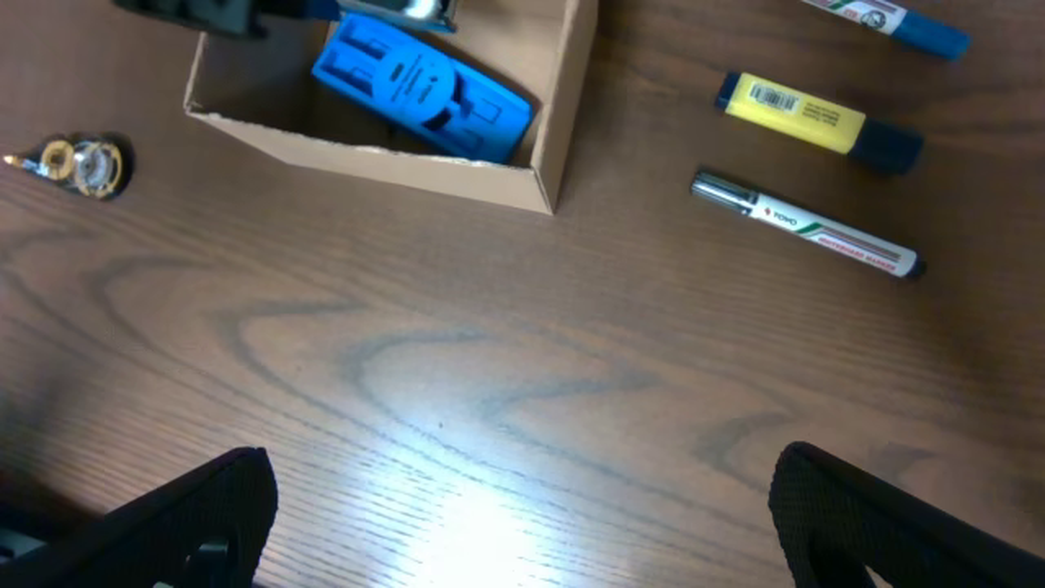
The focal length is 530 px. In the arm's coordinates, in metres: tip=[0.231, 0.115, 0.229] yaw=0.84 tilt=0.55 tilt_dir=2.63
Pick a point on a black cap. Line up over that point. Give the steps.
Black cap: pixel (887, 147)
Where the gripper would land: (570, 386)
Offset right in the image: about 0.184 m
Offset up in the image: about 0.139 m
Image right, in the arm's axes = (cos(yaw), sin(yaw)) = (cos(0.84), sin(0.84)) = (0.667, 0.745)
Image up, in the arm's axes = (-sin(yaw), cos(yaw)) = (-0.745, 0.667)
Move = offset right * image right + offset up * image up = 0.184 * (0.667, 0.745) + 0.139 * (-0.745, 0.667) = (0.019, 0.230) m
Target = tip + move = (0.231, 0.115) + (0.019, 0.230) = (0.250, 0.345) m
Distance to move = sqrt(0.019^2 + 0.230^2) = 0.231 m
Lined up to begin with (within 0.02 m)? 0.231 >= 0.02, so no
